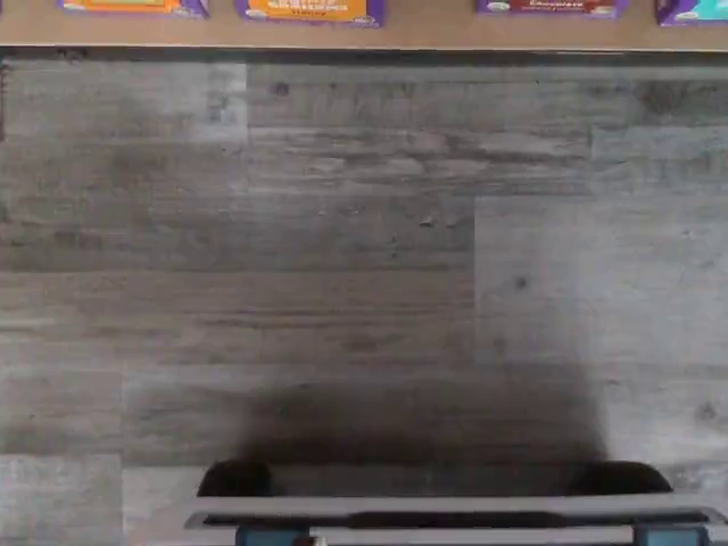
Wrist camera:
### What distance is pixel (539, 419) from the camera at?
75.9 cm.

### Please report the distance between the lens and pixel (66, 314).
75.5 cm.

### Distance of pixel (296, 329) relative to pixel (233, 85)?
27.3 cm.

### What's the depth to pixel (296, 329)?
75.5 cm.

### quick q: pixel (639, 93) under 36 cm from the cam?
No.

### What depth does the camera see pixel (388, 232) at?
75.2 cm.

